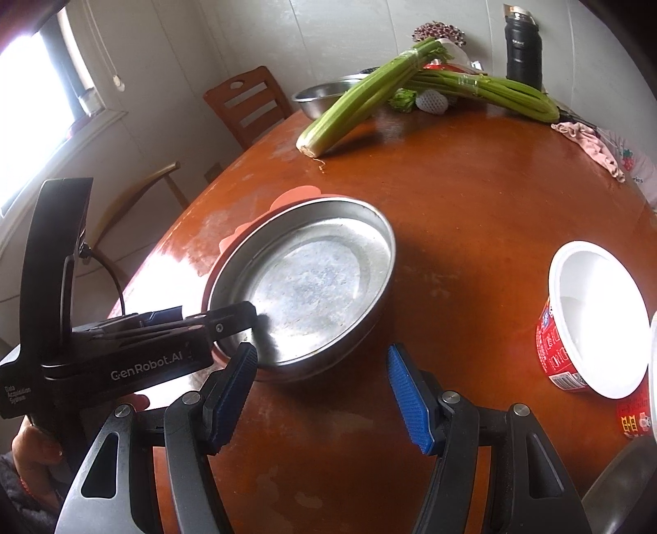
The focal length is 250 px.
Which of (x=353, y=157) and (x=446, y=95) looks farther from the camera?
(x=446, y=95)

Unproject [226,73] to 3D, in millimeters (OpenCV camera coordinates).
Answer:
(-516, -1104, 932)

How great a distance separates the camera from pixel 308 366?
12.8cm

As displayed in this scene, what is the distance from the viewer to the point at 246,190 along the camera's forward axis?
1.107 ft

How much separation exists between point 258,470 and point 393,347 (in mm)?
123

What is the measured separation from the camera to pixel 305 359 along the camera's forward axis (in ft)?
0.405

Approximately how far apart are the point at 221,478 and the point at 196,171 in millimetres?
1234

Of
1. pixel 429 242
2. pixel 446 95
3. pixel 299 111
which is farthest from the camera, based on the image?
pixel 299 111

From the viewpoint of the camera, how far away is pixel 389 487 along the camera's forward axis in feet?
0.357

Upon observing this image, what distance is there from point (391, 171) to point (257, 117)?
3.310 feet

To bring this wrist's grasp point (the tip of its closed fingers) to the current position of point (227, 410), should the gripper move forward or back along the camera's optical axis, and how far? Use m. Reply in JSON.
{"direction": "back", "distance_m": 0.055}

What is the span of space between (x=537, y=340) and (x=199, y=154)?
132.2 cm

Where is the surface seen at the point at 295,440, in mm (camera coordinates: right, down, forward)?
(-18, 103, 140)

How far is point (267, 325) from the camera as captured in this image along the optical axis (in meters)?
0.166

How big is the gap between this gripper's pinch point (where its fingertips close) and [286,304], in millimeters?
54

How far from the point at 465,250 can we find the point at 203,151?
1244mm

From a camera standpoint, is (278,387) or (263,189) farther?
(263,189)

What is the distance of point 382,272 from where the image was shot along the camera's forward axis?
0.152m

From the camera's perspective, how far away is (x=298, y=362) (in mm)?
123

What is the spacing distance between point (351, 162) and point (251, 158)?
0.208 metres

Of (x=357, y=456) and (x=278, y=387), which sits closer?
(x=357, y=456)

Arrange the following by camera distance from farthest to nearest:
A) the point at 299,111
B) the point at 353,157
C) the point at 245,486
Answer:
the point at 299,111 > the point at 353,157 > the point at 245,486

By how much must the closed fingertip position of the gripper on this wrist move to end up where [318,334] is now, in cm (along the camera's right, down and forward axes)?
(-0.5, -0.5, 2.0)

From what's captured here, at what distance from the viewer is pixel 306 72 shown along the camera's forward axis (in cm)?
88.8

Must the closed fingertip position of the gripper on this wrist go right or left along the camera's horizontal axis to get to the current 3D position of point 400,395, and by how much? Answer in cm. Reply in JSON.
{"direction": "right", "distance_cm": 3.1}

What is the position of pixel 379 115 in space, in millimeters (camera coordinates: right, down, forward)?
(107, -323, 409)

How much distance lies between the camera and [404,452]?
0.394 ft
